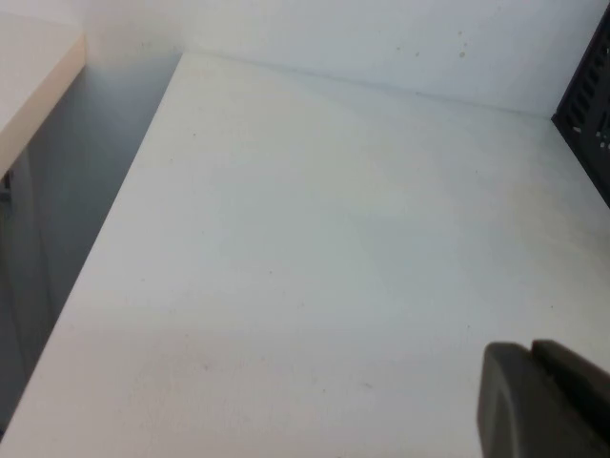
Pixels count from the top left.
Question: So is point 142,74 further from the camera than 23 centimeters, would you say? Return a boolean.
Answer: true

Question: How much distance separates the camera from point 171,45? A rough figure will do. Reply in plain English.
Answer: Seen from the camera, point 171,45 lies at a depth of 54 centimeters.

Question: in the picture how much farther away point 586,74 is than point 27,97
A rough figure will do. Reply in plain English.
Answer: The distance from the camera to point 586,74 exceeds that to point 27,97 by 12 centimeters.

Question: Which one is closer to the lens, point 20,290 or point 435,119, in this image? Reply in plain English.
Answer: Out of point 20,290 and point 435,119, closest to the camera is point 435,119.

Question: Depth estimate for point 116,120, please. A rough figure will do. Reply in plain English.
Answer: Judging by eye, point 116,120 is 59 centimeters from the camera.

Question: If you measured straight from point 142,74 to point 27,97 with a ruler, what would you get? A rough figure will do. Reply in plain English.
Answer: A string stretched from point 142,74 to point 27,97 would measure 15 centimeters.

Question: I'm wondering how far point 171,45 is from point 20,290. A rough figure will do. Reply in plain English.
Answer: The 3D distance between point 20,290 and point 171,45 comes to 32 centimeters.

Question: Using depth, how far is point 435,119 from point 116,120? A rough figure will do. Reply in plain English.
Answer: A straight line from point 435,119 to point 116,120 would be 32 centimeters long.

